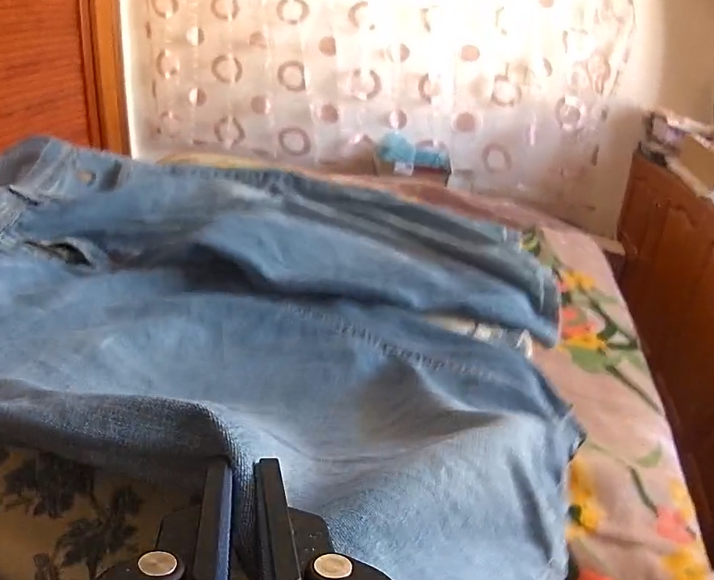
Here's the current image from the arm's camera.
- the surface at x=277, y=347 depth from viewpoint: 0.29 m
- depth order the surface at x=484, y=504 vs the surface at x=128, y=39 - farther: the surface at x=128, y=39
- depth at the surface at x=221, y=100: 2.14 m
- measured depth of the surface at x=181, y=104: 2.17 m
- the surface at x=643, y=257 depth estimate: 1.79 m
